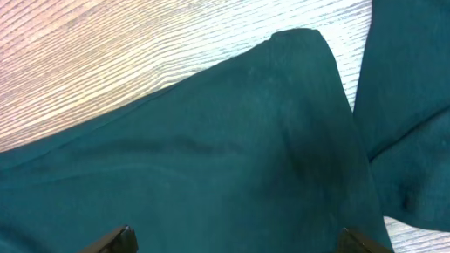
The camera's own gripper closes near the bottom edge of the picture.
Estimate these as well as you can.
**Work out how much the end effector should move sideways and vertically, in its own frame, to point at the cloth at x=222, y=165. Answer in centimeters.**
Left: 1.2 centimetres, then down: 5.7 centimetres.

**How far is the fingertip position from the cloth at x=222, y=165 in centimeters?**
16.1 centimetres.

